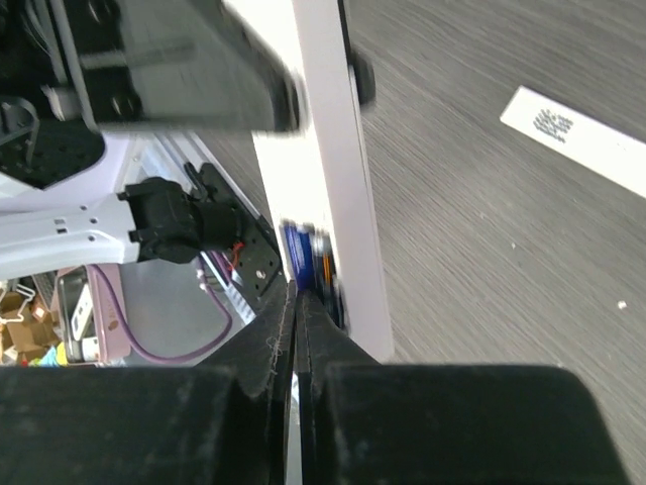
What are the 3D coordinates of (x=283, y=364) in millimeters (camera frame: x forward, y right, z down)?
(88, -8, 25)

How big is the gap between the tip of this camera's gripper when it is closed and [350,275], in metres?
0.024

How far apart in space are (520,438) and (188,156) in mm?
654

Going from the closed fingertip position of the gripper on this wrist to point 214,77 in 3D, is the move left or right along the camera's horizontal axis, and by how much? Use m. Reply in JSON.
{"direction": "left", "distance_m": 0.021}

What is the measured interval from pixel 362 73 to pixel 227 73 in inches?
1.52

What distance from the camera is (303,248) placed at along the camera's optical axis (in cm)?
13.7

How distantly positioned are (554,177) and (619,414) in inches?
6.79

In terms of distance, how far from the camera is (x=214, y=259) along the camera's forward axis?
0.594 meters

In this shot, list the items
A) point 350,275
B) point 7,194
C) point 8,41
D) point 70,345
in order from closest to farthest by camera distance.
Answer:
1. point 350,275
2. point 8,41
3. point 7,194
4. point 70,345

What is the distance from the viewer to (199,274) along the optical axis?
61.7 cm

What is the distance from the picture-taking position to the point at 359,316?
14.2cm

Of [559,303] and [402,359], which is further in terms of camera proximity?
[402,359]

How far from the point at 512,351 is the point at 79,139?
34.7 centimetres

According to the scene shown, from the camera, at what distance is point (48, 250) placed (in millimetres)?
394

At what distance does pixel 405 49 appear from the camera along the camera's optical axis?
1.311 ft

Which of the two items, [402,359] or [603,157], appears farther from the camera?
[402,359]

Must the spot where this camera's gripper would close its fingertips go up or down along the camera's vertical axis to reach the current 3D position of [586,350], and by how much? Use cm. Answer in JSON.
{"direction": "down", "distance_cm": 6.0}

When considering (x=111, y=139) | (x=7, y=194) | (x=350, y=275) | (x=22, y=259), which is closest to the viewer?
(x=350, y=275)

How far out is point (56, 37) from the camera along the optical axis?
0.147 meters

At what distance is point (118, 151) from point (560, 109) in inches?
26.88

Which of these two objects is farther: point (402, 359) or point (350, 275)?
point (402, 359)

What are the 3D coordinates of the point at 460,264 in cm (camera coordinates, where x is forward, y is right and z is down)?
(37.7, 11.7, 1.9)

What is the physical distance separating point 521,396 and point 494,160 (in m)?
0.353

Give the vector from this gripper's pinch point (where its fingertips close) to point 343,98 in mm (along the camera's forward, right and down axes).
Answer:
(-28, 15, -57)

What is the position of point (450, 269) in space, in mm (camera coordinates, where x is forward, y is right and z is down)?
(384, 110, 23)

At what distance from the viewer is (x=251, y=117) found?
116 millimetres

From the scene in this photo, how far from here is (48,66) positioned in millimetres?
223
